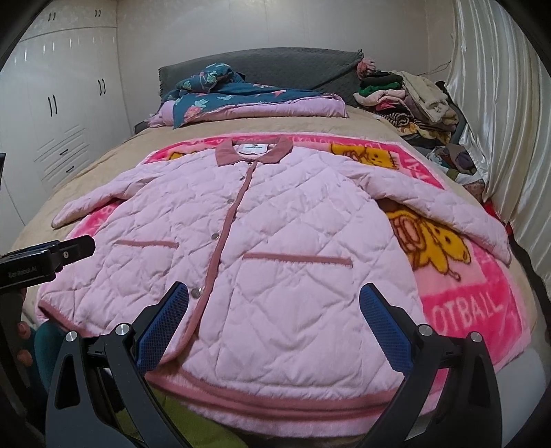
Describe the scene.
A pale quilted coat with darker trim is spread out with its sleeves open on a bright patterned blanket in a bedroom. Behind it are a pillow, a heap of fabric and a headboard, with a wardrobe on the left and a curtain on the right. Dark gripper parts with blue edges show at the bottom.

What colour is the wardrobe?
White.

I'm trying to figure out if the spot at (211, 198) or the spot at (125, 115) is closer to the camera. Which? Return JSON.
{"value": "spot at (211, 198)"}

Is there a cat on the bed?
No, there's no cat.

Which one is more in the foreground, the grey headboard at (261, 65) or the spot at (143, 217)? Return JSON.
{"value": "spot at (143, 217)"}

